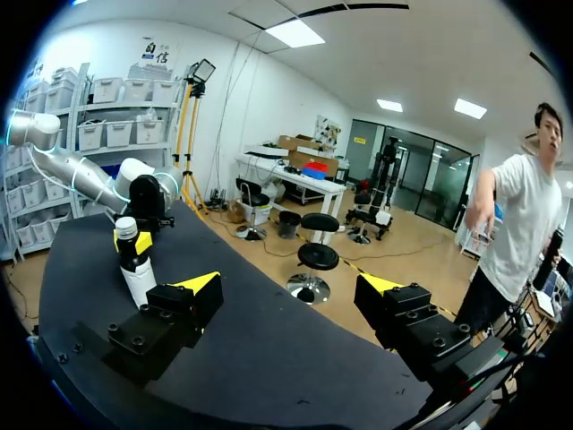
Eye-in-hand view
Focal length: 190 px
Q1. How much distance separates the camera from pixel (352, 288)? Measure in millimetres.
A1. 1523 mm

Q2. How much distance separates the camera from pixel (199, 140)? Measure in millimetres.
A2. 2085 mm

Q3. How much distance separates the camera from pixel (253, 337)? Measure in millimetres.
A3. 302 mm

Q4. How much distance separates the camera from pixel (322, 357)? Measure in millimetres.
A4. 276 mm

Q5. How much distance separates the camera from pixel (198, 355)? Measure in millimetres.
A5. 233 mm

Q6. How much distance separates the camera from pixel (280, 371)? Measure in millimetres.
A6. 241 mm

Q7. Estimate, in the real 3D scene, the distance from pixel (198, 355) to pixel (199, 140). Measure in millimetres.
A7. 2429 mm

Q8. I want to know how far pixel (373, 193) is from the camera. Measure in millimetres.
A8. 2686 mm

